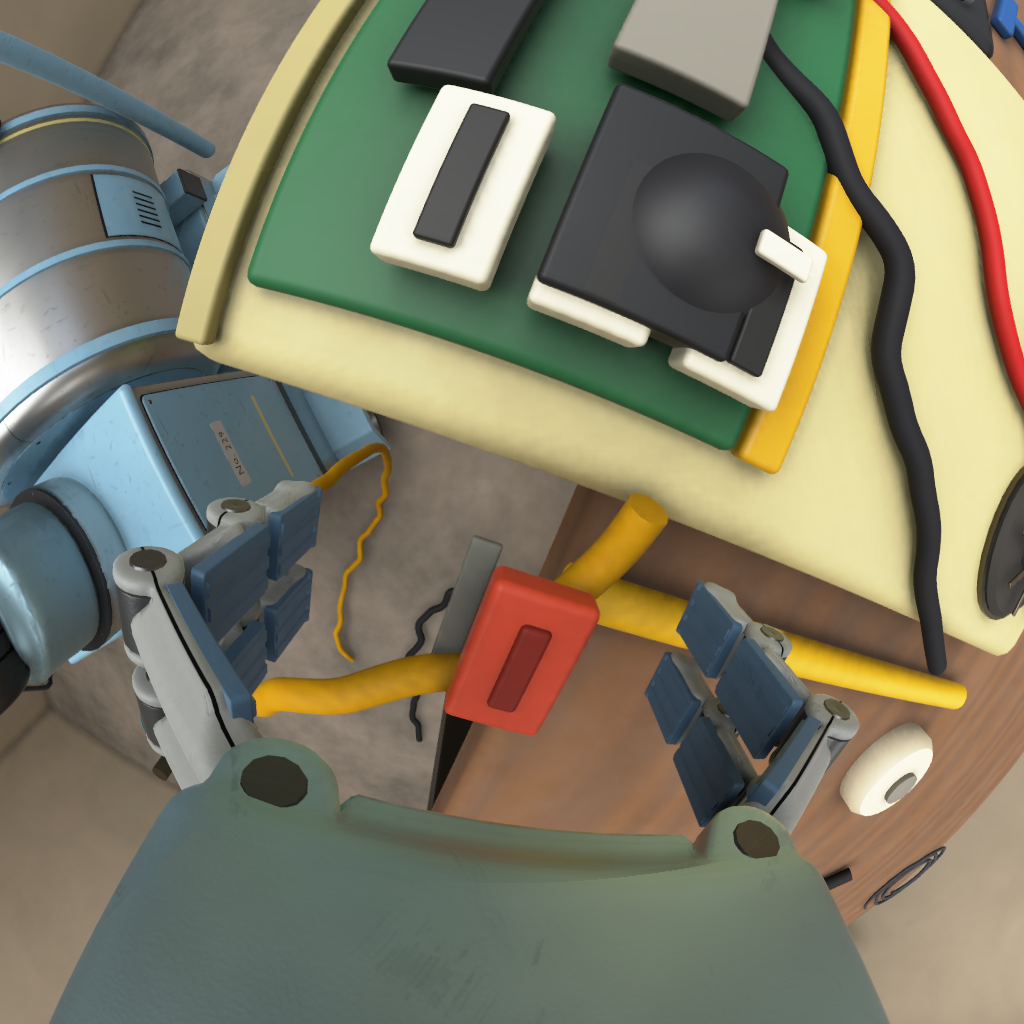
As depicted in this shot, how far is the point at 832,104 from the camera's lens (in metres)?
0.087

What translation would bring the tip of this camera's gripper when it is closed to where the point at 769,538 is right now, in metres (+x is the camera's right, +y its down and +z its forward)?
(0.096, -0.020, 0.006)

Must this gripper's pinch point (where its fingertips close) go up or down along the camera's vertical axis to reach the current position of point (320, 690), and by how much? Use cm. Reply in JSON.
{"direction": "down", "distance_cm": 3.5}

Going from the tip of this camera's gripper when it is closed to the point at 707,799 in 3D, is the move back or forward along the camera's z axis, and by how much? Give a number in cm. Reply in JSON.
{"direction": "back", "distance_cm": 4.4}

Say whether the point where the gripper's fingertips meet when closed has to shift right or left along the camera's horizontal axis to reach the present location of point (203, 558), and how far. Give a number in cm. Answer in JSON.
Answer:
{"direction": "left", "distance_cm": 6.0}

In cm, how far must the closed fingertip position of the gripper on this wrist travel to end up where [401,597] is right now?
98.7

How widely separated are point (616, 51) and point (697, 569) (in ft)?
0.674

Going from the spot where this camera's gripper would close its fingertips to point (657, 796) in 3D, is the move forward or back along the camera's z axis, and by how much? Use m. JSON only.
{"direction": "forward", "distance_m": 0.115}

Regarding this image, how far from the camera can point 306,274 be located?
0.374 ft

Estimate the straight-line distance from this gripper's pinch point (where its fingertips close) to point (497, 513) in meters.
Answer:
0.876

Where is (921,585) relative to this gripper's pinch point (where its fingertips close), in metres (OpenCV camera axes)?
(0.182, 0.003, 0.003)

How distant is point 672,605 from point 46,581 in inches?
19.96

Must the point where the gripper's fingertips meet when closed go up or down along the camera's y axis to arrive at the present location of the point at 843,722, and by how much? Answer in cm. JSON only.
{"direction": "down", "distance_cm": 1.7}

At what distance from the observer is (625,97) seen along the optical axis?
8.0 centimetres

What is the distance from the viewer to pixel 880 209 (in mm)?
98

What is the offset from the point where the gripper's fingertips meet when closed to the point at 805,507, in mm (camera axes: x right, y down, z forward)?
(109, -31, 1)

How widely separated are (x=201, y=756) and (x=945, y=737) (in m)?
0.533

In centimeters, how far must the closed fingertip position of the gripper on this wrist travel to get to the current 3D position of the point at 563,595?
2.2

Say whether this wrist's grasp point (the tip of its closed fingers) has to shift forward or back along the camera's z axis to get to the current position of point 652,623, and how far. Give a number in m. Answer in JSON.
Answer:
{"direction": "forward", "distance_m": 0.046}

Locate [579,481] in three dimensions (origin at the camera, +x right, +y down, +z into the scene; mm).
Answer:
(22, -10, 151)
